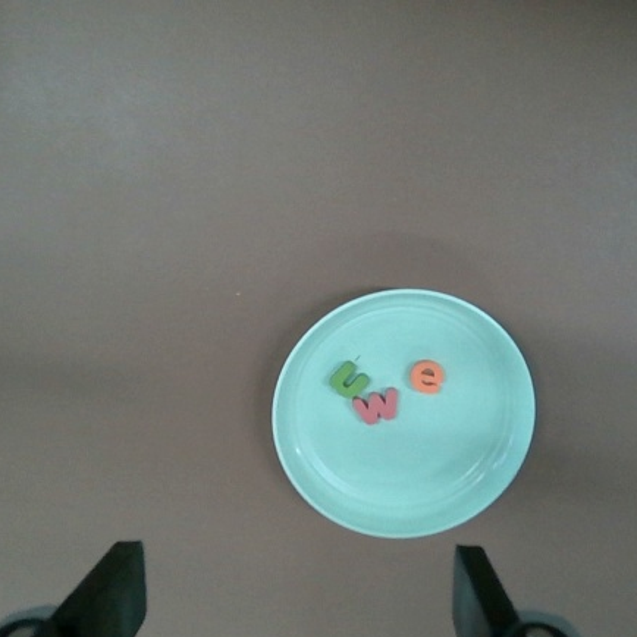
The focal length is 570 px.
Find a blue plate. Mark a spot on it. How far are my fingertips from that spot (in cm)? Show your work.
Where the fingertips would meet: at (303, 561), depth ≈ 16.4 cm
Blue plate: at (411, 476), depth ≈ 46.4 cm
Ahead = object depth - fingertip depth = 46.4 - 16.4 = 30.0 cm
Right of the fingertips ≈ 6.8 cm
Down from the fingertips ≈ 4.0 cm
Straight-line distance = √(ahead² + right² + down²) = √(30.0² + 6.8² + 4.0²) = 31.0 cm
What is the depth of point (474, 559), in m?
0.137
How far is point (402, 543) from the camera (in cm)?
48.4
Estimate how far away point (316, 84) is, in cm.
39.7
